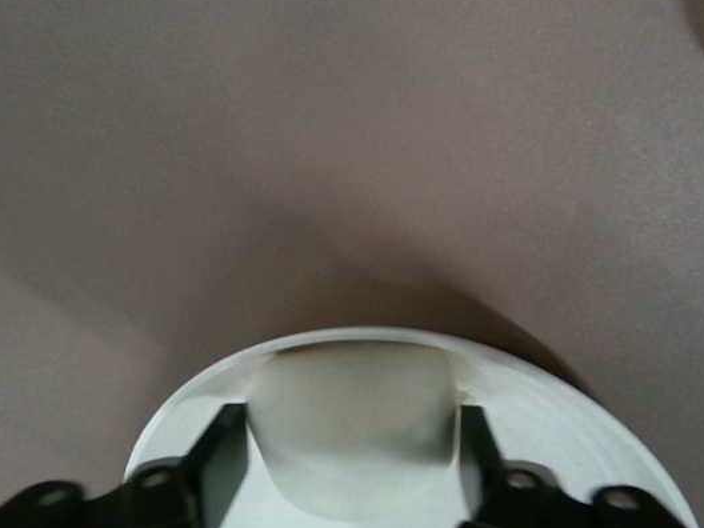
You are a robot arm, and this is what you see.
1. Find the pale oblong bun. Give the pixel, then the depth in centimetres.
x=352, y=434, 13.9 cm
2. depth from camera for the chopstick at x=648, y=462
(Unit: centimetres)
no chopstick in this image
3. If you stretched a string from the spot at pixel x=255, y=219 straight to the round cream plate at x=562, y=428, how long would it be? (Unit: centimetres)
11.6 cm
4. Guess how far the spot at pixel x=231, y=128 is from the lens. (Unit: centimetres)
16.0 cm
